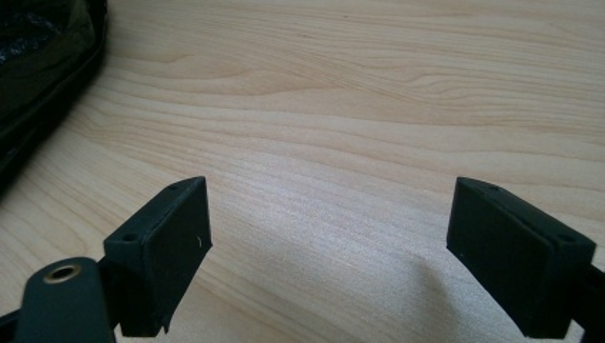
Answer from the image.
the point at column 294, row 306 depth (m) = 0.112
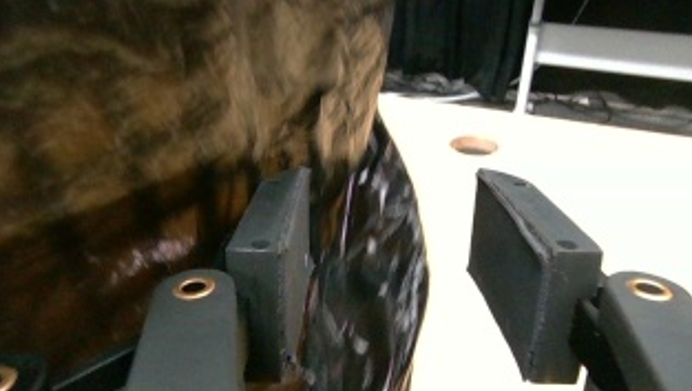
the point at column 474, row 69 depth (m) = 2.054
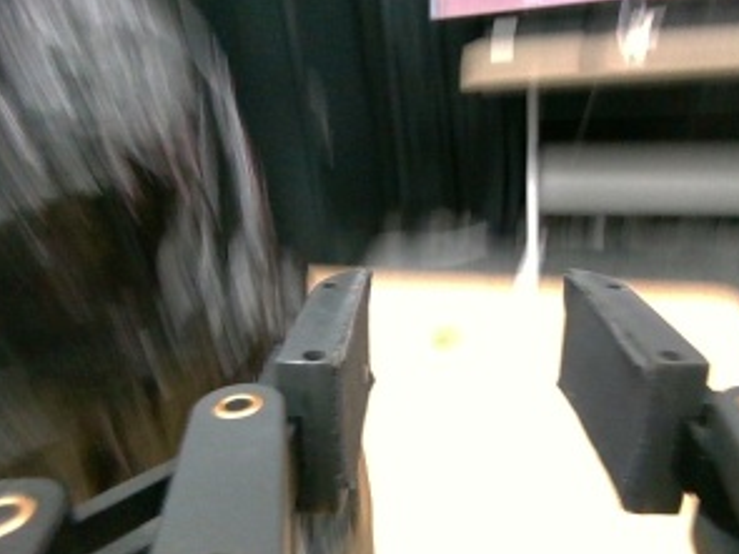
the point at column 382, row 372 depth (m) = 0.463
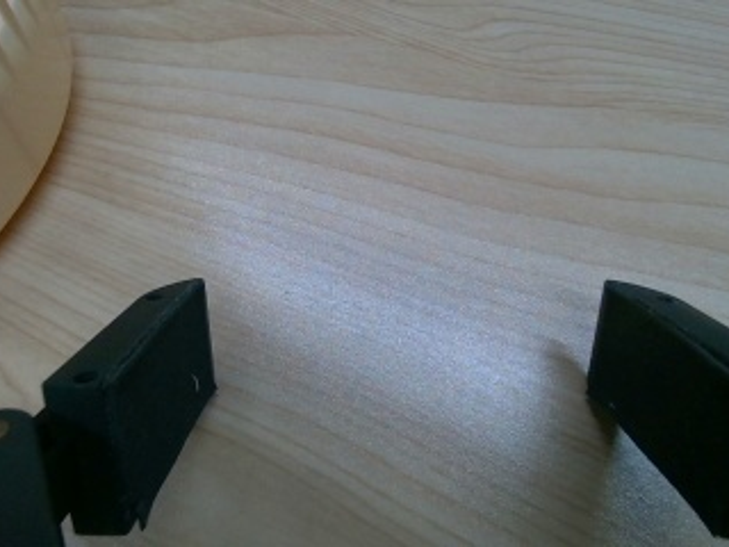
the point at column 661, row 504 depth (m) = 0.094
